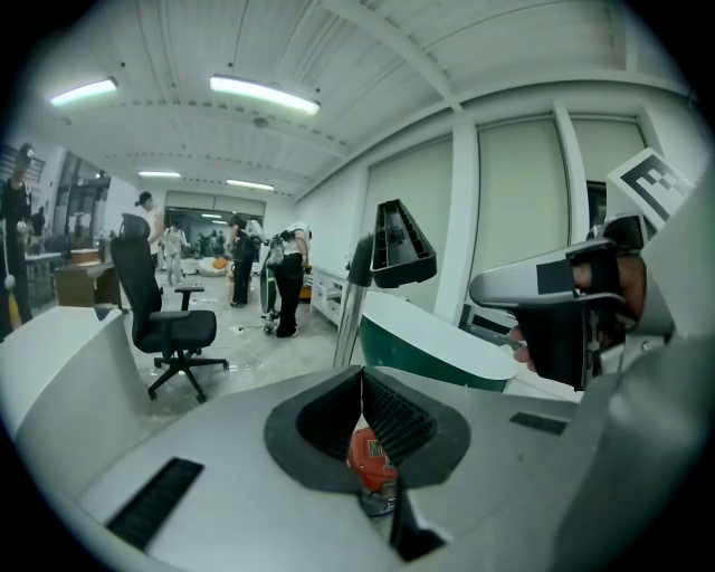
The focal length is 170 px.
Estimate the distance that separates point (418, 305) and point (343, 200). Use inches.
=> About 88.0 in apart.
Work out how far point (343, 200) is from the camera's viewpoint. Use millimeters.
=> It's 2856 mm away.
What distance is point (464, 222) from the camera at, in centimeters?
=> 128.4 cm or so.
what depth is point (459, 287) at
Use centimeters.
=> The depth is 133.2 cm.
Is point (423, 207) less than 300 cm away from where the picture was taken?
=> Yes.
